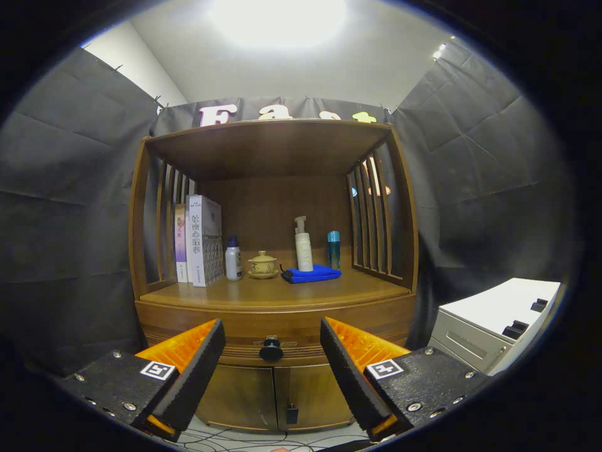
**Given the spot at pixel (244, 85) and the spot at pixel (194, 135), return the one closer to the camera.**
The spot at pixel (194, 135).

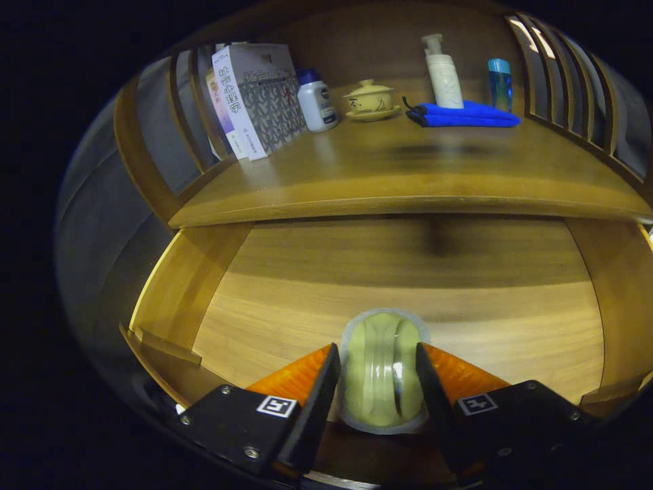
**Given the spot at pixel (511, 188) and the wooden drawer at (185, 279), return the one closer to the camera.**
The spot at pixel (511, 188).

